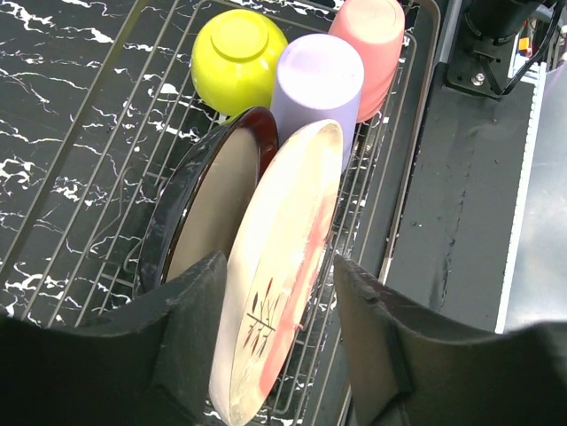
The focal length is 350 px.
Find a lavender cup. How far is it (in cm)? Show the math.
Position in the image: (320, 73)
Opposite edges: (274, 90), (358, 106)
Size in the image = √((358 − 274)² + (106 − 90)²) = 86 px
Real size ≈ 6.0 cm
Depth = focal length × real size ÷ size in the image = 350 × 6.0 ÷ 86 = 24.4 cm
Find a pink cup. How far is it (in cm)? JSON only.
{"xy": [370, 24], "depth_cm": 26.9}
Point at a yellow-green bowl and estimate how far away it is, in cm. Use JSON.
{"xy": [239, 46], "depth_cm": 31.9}
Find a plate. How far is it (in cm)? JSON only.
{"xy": [260, 323], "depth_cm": 21.5}
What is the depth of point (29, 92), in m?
0.39
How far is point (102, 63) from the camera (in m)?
0.40
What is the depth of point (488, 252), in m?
0.36
